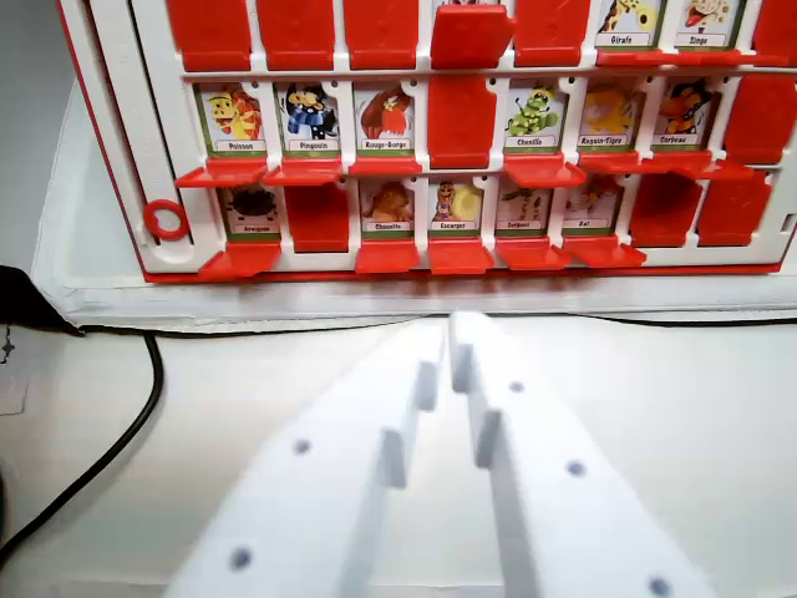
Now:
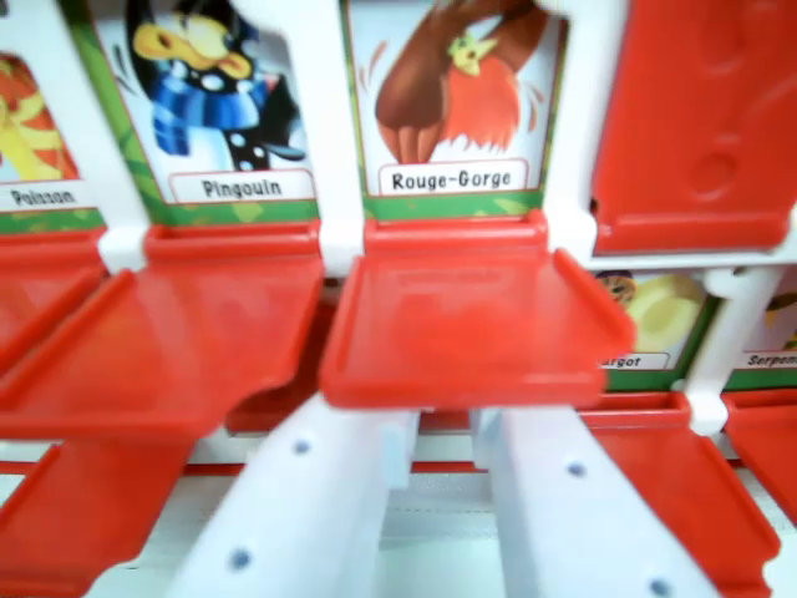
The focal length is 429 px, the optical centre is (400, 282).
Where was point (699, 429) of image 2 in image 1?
[485, 247]
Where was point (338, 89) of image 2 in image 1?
[350, 113]
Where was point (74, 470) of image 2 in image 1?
[234, 261]
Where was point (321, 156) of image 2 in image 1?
[343, 135]
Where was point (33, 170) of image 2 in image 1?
[241, 136]
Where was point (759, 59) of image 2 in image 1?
[465, 107]
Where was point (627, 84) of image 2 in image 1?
[431, 114]
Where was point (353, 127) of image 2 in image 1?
[353, 125]
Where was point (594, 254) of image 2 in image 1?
[430, 168]
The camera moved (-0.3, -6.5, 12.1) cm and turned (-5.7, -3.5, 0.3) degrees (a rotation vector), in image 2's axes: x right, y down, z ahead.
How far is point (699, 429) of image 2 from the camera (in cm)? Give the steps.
Same point in image 1: (485, 247)
Lens distortion: small
Corrected for the turn = (485, 247) rotated by (5.7, 3.5, -0.3) degrees = (514, 202)
Parallax in y = 202 - 429 = -227 px
Pixels from centre = 202 - 282 = -80 px
Depth = (focal length · move down - pixels from centre · move ahead) / parallax = (429 · (-6.5) - (-80) · 12.1) / (-227) = (-2788.5 - (-968)) / (-227) = -1820.5 / (-227) = 8.0 cm
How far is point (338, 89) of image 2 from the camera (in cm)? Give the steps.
Same point in image 1: (350, 113)
Lens distortion: small
Corrected for the turn = (350, 113) rotated by (5.7, 3.5, -0.3) degrees = (374, 63)
Parallax in x = 374 - 338 = 36 px
Pixels from centre = 374 - 400 = -26 px
Depth = (focal length · move right - pixels from centre · move ahead) / parallax = (429 · (-0.3) - (-26) · 12.1) / 36 = (-128.7 - (-314.6)) / 36 = 185.9 / 36 = 5.2 cm
